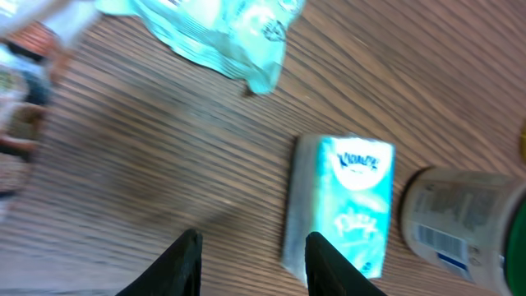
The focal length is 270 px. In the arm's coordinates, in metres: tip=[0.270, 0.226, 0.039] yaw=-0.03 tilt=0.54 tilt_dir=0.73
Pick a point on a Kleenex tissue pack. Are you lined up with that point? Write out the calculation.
Kleenex tissue pack: pixel (340, 190)
Where the gripper would land: (225, 209)
Gap right in the image ≈ 0.050 m
Gap up in the image ≈ 0.012 m
Image right, in the arm's axes = (cos(yaw), sin(yaw)) = (cos(-0.03), sin(-0.03)) = (1.000, -0.030)
Image up, in the arm's axes = (-sin(yaw), cos(yaw)) = (0.030, 1.000)
Move = gap right · image right + gap up · image up = 0.050 · (1.000, -0.030) + 0.012 · (0.030, 1.000) = (0.050, 0.011) m
New position = tip + move = (0.270, 0.226) + (0.050, 0.011) = (0.320, 0.237) m
Distance to move = √(0.050² + 0.011²) = 0.051 m
Lined up (within 0.02 m)? 0.051 ≥ 0.02, so no
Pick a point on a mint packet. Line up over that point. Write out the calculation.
Mint packet: pixel (225, 34)
Where the gripper would land: (225, 209)
Gap right in the image ≈ -0.004 m
Gap up in the image ≈ 0.081 m
Image right, in the arm's axes = (cos(yaw), sin(yaw)) = (cos(-0.03), sin(-0.03)) = (1.000, -0.030)
Image up, in the arm's axes = (-sin(yaw), cos(yaw)) = (0.030, 1.000)
Move = gap right · image right + gap up · image up = -0.004 · (1.000, -0.030) + 0.081 · (0.030, 1.000) = (-0.002, 0.081) m
New position = tip + move = (0.270, 0.226) + (-0.002, 0.081) = (0.268, 0.307) m
Distance to move = √((-0.002)² + 0.081²) = 0.081 m
Lined up before the move (within 0.02 m)? 0.081 ≥ 0.02, so no
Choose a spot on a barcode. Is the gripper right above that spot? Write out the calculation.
Barcode: pixel (445, 242)
Where the gripper would land: (225, 209)
Gap right in the image ≈ 0.119 m
Gap up in the image ≈ -0.022 m
Image right, in the arm's axes = (cos(yaw), sin(yaw)) = (cos(-0.03), sin(-0.03)) = (1.000, -0.030)
Image up, in the arm's axes = (-sin(yaw), cos(yaw)) = (0.030, 1.000)
Move = gap right · image right + gap up · image up = 0.119 · (1.000, -0.030) + (-0.022) · (0.030, 1.000) = (0.118, -0.026) m
New position = tip + move = (0.270, 0.226) + (0.118, -0.026) = (0.388, 0.200) m
Distance to move = √(0.118² + (-0.026)²) = 0.121 m
Lined up (within 0.02 m)? 0.121 ≥ 0.02, so no
